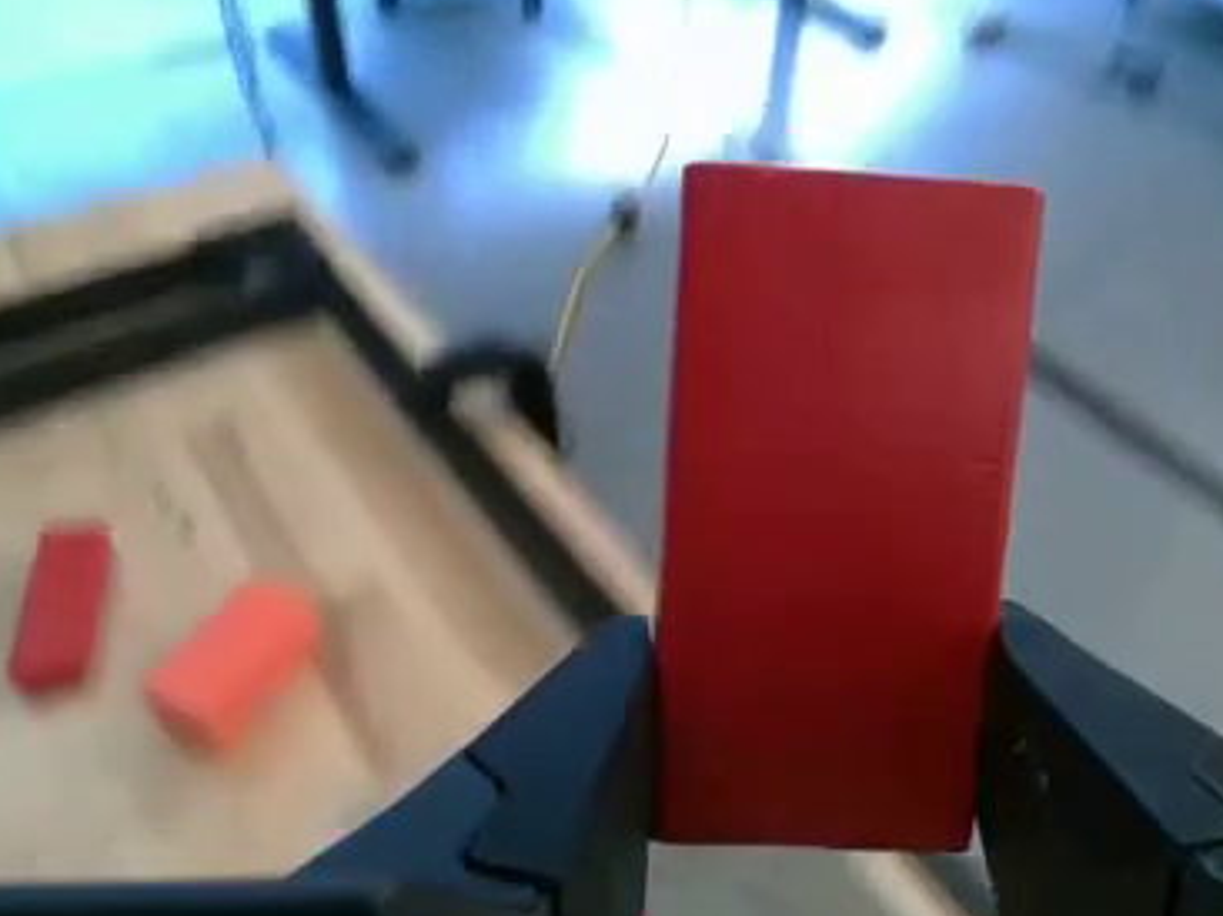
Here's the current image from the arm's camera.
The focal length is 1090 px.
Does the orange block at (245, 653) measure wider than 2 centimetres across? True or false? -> true
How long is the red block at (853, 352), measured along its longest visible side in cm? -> 6.0 centimetres
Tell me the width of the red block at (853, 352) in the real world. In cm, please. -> 3.0 centimetres
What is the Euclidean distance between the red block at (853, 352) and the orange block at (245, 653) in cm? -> 37.2 centimetres
